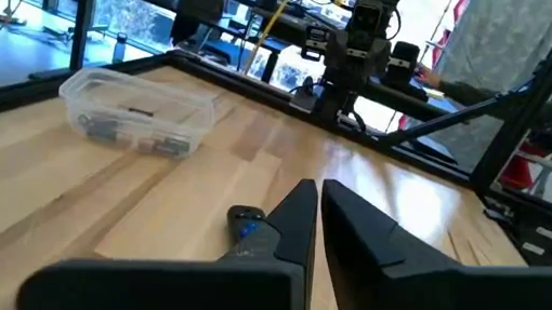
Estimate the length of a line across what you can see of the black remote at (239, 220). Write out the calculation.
Real size ≈ 3.5 cm
Edge pixels: (229, 228), (257, 208)
Size in the image = √((257 − 229)² + (228 − 208)²) = 34 px
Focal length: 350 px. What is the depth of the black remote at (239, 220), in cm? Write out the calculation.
Depth = focal length × real size ÷ size in the image = 350 × 3.5 ÷ 34 = 36.0 cm
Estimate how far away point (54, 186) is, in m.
0.32
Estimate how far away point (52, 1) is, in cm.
299.5
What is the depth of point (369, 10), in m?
0.57
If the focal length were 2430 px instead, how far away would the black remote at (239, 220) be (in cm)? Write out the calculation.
Depth = focal length × real size ÷ size in the image = 2430 × 3.5 ÷ 34 = 250.1 cm
